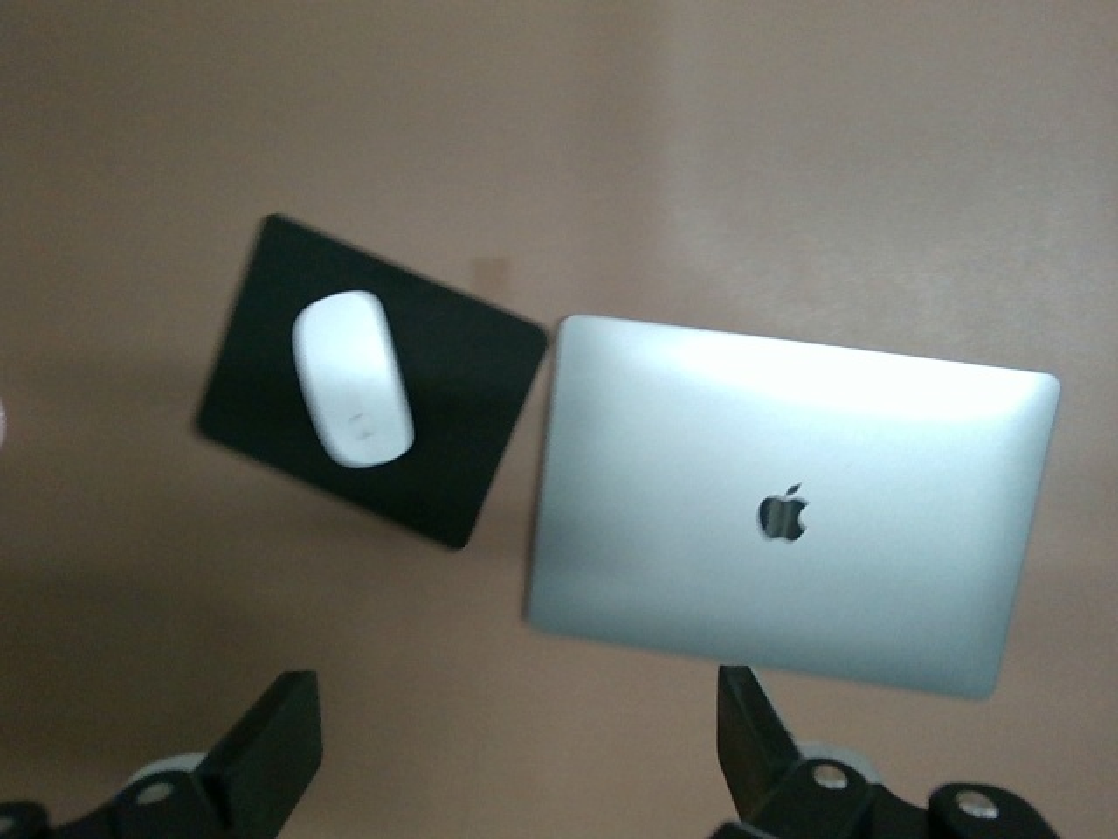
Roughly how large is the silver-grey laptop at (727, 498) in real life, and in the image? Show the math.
Actual size ≈ 30.3 cm
Opposite edges: (543, 474), (1026, 537)
Apparent size = √((1026 - 543)² + (537 - 474)²) = 487 px
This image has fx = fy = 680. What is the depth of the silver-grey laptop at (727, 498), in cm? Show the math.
Distance from the camera = focal length × actual size / apparent size = 680 × 30.3 / 487 = 42.3 cm
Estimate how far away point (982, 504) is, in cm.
41.5
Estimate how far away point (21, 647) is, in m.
0.496
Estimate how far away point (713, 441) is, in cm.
42.5
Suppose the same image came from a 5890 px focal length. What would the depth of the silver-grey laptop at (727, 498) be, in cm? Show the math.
Distance from the camera = focal length × actual size / apparent size = 5890 × 30.3 / 487 = 366.5 cm
